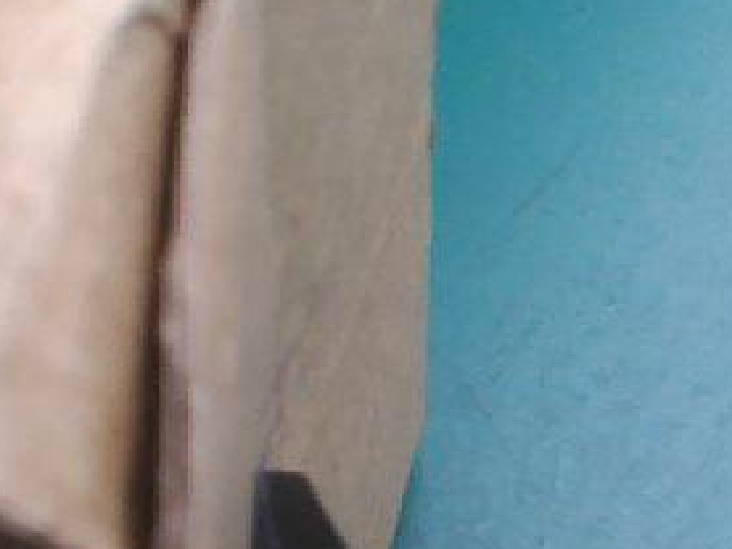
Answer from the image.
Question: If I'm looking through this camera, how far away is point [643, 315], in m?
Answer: Point [643, 315] has a depth from the camera of 0.275 meters.

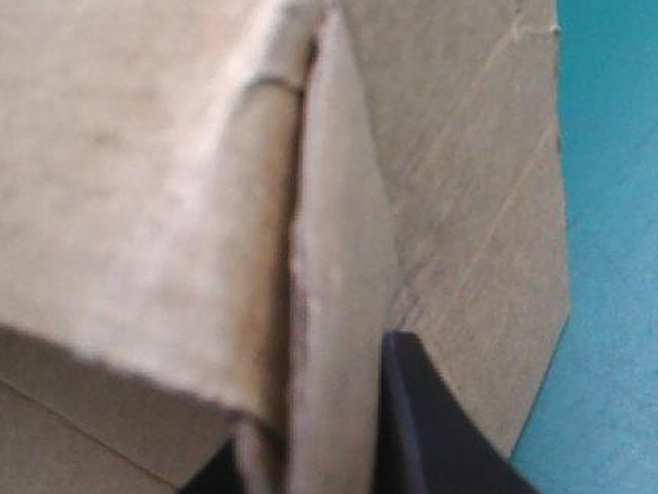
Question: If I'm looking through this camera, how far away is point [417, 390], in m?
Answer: Point [417, 390] has a depth from the camera of 0.099 meters.

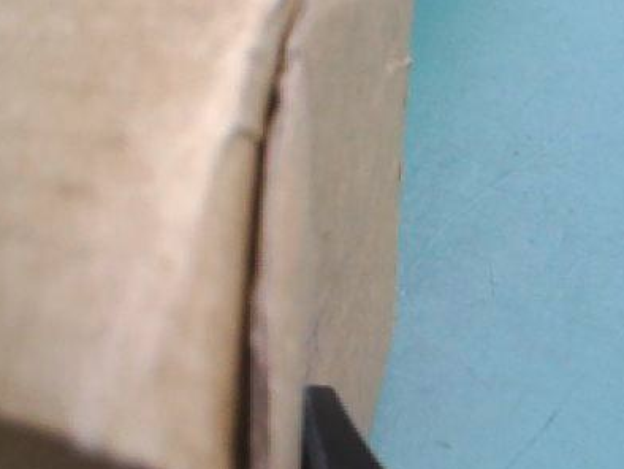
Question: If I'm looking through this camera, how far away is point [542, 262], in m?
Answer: Point [542, 262] has a depth from the camera of 0.297 meters.

